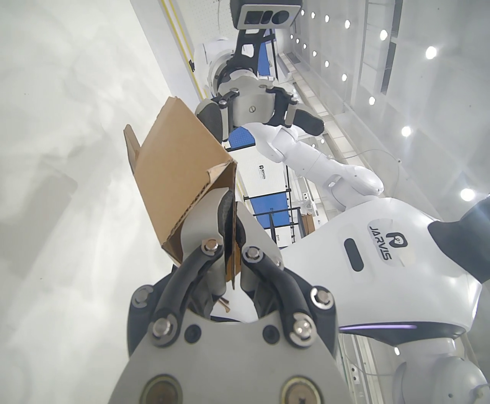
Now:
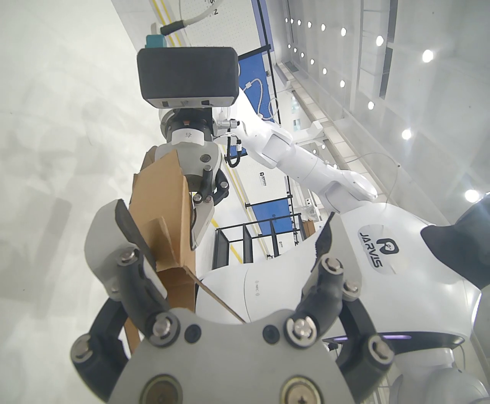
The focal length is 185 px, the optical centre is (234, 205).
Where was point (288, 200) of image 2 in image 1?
[286, 194]
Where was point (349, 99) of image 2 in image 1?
[350, 93]
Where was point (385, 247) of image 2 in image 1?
[394, 240]
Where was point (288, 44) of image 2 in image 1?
[290, 34]
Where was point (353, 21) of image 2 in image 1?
[357, 14]
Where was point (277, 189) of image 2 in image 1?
[276, 183]
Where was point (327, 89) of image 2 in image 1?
[329, 82]
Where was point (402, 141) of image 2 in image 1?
[402, 138]
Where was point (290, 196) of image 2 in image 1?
[288, 189]
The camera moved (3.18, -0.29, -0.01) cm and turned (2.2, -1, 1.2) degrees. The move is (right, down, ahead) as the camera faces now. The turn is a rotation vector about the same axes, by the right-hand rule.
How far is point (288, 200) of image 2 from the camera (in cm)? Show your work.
Match in image 1: (286, 194)
Lens distortion: small
Without the rotation = (286, 194) rotated by (-2.2, 1, -1.2) degrees = (289, 200)
Disparity in x = 289 - 288 = 1 px, too small to triangulate
Depth by eye ~ 404.8 cm
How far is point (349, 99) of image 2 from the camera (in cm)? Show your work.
Match in image 1: (350, 93)
Lens distortion: too large to triangulate
Depth by eye ~ 464.4 cm
